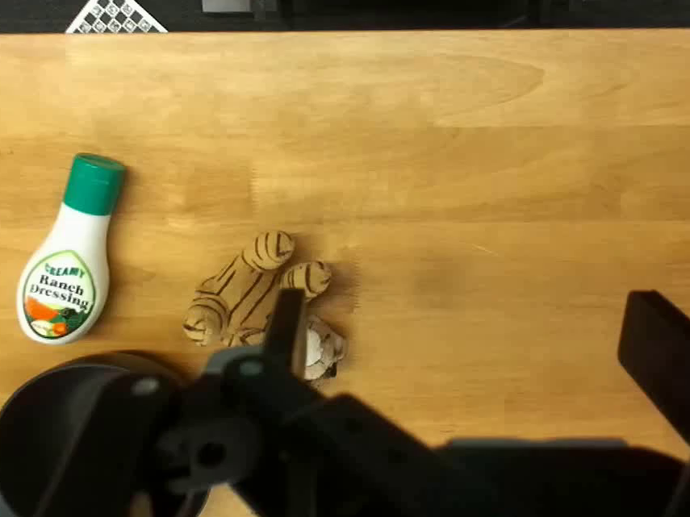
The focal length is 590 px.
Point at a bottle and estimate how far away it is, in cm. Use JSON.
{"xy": [64, 278], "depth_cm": 44.7}
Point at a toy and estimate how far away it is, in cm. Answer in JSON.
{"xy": [229, 310], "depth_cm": 43.9}
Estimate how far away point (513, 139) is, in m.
0.466
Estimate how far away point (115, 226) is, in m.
0.479
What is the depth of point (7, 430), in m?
0.460
